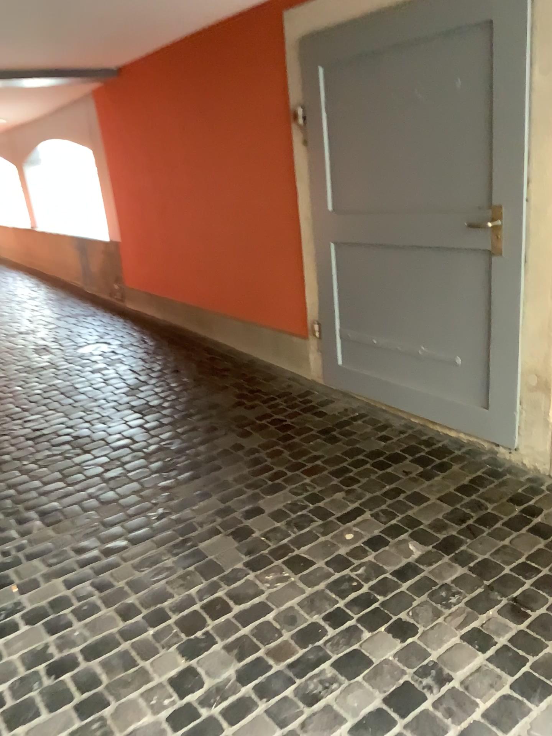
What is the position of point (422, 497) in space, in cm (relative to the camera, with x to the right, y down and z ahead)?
(59, 53, 250)

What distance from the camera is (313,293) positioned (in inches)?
141

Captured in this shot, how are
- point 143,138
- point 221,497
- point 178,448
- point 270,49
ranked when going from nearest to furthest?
point 221,497 < point 178,448 < point 270,49 < point 143,138

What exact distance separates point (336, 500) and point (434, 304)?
101 cm

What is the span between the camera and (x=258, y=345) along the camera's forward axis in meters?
4.21

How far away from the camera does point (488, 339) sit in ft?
8.63

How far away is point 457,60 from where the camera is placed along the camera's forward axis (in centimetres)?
241

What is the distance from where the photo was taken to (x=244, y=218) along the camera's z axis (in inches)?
157

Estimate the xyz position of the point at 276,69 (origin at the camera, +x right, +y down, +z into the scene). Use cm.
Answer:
(-1, -161, 334)

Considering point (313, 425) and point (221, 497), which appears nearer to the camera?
point (221, 497)

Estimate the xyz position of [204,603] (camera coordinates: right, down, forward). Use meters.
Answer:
(-0.24, 0.78, 2.01)

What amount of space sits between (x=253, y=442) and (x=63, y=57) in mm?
3014

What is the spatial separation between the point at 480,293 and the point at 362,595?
136 cm

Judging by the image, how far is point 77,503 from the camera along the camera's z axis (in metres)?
2.65

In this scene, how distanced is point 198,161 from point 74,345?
1.77 metres

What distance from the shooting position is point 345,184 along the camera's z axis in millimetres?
3111

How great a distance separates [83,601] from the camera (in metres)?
2.07

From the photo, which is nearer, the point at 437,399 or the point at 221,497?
the point at 221,497

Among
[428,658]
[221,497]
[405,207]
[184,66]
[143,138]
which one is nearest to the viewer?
[428,658]

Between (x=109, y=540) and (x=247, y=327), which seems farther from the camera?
(x=247, y=327)

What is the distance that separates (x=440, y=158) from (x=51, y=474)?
7.42ft

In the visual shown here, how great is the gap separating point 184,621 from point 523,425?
1612 millimetres

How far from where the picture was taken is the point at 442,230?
2.68m
